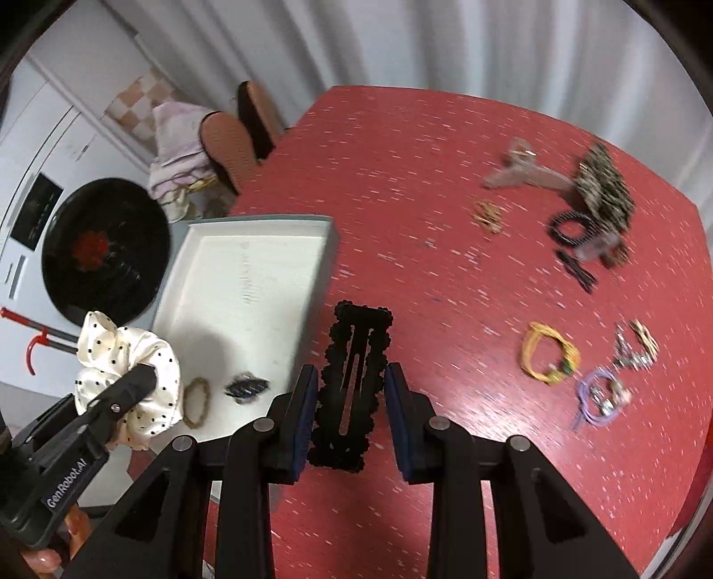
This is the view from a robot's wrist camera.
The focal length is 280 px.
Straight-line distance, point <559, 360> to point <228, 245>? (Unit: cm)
Best guess: 37.9 centimetres.
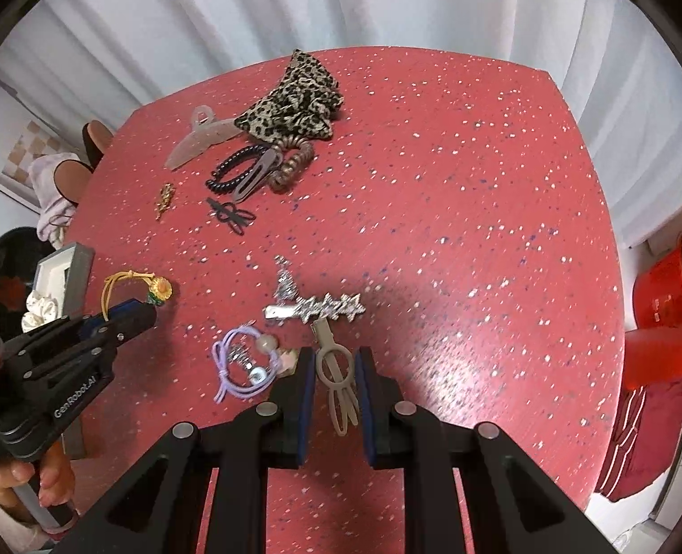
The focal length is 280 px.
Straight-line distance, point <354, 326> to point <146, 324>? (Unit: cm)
Best guess: 15.1 centimetres.
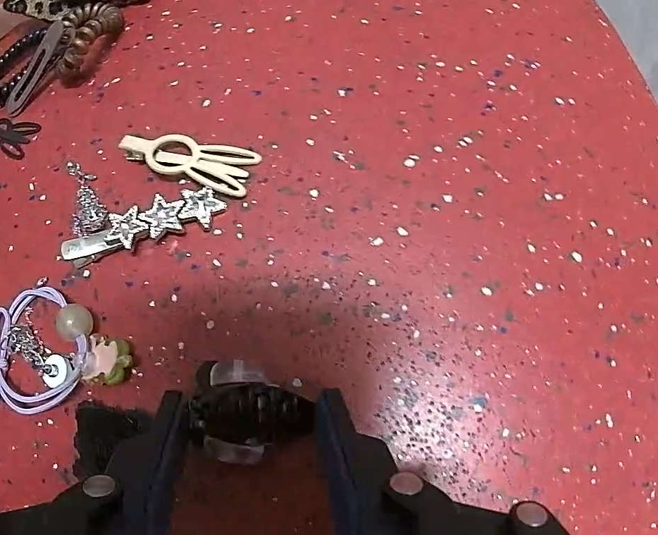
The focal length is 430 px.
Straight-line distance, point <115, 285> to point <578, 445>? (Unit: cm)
Best guess: 17.8 centimetres.
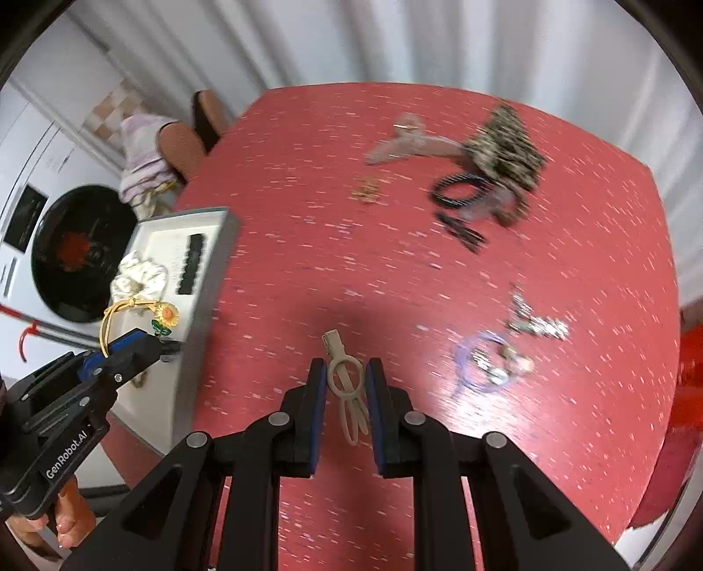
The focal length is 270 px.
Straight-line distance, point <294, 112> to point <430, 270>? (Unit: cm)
Best guess: 35.5 centimetres.
